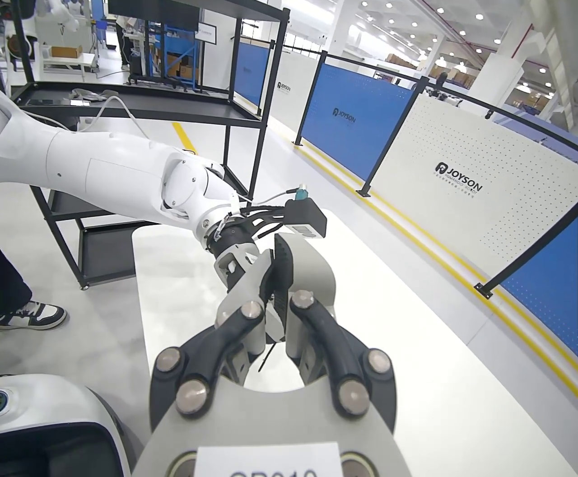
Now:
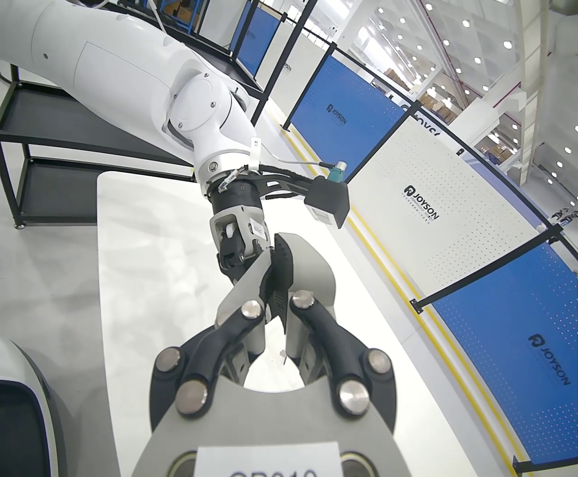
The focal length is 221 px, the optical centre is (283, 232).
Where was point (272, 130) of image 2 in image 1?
[286, 149]
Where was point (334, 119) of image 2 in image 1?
[342, 120]
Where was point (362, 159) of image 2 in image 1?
[381, 150]
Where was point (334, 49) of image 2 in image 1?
[326, 56]
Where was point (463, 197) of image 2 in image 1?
[503, 159]
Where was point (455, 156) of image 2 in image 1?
[484, 120]
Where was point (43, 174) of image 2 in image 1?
[96, 240]
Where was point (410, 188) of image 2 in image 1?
[441, 165]
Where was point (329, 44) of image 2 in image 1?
[320, 53]
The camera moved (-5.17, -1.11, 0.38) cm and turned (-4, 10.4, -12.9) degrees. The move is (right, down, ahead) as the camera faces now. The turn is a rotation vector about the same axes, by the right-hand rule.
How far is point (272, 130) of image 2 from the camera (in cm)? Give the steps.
In image 1: (286, 149)
Lens distortion: small
With the camera's turn undone = (286, 149) rotated by (4, -10.4, 12.9) degrees = (266, 129)
Disparity in x = 266 - 272 = -6 px, too small to triangulate
Depth ~ 219.9 cm
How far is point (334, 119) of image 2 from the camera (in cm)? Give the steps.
In image 1: (342, 120)
Lens distortion: small
With the camera's turn undone = (342, 120) rotated by (4, -10.4, 12.9) degrees = (327, 117)
Disparity in x = 327 - 334 = -7 px, too small to triangulate
Depth ~ 198.9 cm
